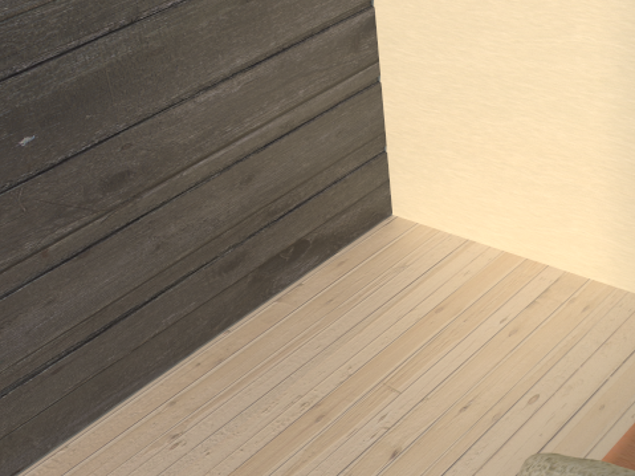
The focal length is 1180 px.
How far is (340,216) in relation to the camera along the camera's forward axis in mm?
1961

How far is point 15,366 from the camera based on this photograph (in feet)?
5.02

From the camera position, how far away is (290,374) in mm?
1703

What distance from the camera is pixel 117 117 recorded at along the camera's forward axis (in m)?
1.55

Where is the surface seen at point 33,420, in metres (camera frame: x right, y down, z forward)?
(-0.37, 0.24, 1.58)

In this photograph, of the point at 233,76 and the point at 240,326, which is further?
the point at 240,326

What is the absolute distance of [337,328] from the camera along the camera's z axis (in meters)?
1.79

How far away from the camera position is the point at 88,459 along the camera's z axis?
1.59 m

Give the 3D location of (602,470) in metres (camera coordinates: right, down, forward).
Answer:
(0.30, 0.24, 1.18)

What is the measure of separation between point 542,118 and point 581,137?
0.22 feet

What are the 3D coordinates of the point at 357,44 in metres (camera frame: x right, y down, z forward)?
(0.06, -0.30, 1.88)

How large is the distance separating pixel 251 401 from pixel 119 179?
353 mm

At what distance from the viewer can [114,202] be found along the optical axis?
159cm

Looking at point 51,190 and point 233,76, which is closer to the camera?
point 51,190

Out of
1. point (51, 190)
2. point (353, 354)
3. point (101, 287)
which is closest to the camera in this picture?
point (51, 190)

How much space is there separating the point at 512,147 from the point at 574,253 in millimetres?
194

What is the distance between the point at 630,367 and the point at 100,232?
0.75 m

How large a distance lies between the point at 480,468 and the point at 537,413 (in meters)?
0.14

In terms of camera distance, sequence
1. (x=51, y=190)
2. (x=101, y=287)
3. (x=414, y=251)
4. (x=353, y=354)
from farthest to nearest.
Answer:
1. (x=414, y=251)
2. (x=353, y=354)
3. (x=101, y=287)
4. (x=51, y=190)

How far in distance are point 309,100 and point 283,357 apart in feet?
1.30

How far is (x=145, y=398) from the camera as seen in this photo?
1694 mm

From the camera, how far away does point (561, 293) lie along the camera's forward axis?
71.1 inches

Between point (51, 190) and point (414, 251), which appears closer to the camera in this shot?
point (51, 190)
